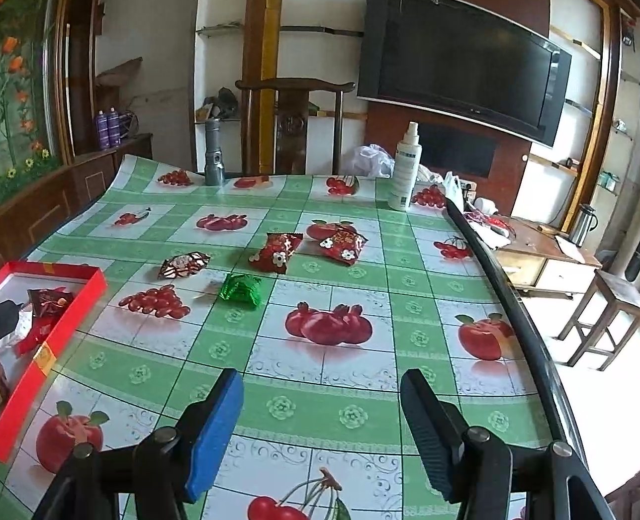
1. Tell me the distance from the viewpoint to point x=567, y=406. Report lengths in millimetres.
219 mm
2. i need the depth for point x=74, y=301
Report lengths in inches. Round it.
10 in
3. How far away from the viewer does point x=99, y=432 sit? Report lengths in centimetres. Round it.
17 cm
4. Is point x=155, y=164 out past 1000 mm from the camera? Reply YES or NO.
NO
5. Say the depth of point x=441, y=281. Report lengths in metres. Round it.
0.39 m
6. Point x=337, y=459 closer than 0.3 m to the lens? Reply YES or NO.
YES
